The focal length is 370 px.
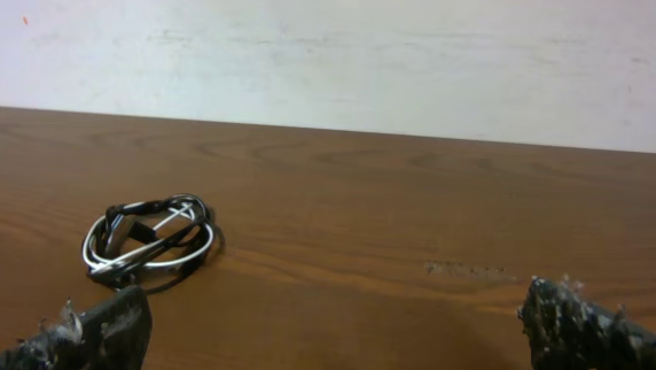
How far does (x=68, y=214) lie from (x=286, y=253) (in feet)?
0.897

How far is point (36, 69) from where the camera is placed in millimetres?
704

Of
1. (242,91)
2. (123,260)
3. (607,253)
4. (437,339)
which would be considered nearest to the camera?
(437,339)

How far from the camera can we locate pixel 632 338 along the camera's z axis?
0.065m

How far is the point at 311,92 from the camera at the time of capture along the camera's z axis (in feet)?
2.012

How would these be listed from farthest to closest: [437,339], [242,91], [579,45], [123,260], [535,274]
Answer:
[242,91] > [579,45] > [535,274] > [123,260] > [437,339]

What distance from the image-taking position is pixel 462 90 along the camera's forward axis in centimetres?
56.2

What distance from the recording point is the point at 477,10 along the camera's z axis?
0.506 m

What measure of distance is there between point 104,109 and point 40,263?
0.444m

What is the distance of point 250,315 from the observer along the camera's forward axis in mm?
306

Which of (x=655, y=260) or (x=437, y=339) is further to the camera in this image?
(x=655, y=260)

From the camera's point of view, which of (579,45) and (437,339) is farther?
(579,45)

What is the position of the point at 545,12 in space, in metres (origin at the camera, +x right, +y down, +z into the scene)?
(0.288, -0.228, 0.490)

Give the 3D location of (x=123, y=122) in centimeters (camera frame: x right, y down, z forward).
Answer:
(-37.6, -11.5, 68.1)

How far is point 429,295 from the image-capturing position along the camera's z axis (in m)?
0.321

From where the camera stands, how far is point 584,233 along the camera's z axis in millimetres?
390

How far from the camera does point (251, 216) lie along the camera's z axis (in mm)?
425

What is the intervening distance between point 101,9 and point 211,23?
19.8 centimetres

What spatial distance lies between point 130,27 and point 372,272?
579 mm

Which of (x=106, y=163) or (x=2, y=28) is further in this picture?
(x=2, y=28)

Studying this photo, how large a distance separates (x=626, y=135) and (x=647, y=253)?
26.1 cm

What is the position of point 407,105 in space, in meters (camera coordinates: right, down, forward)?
(0.126, -0.126, 0.590)

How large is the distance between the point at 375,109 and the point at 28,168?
1.719 ft
